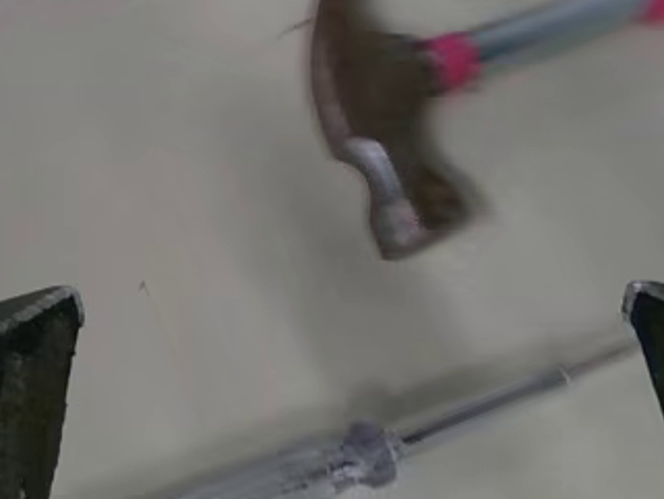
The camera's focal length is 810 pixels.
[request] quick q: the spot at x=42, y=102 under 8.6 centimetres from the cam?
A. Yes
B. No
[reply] B.
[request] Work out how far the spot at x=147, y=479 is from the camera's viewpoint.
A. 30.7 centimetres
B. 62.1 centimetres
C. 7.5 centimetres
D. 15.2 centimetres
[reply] D.
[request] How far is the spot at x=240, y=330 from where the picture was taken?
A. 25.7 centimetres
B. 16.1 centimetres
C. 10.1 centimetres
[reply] B.
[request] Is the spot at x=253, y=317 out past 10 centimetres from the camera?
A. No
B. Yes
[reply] B.
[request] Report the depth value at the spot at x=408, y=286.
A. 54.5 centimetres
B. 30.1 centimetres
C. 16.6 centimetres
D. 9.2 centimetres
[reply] C.
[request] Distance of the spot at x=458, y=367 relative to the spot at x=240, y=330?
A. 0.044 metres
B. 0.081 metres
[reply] A.
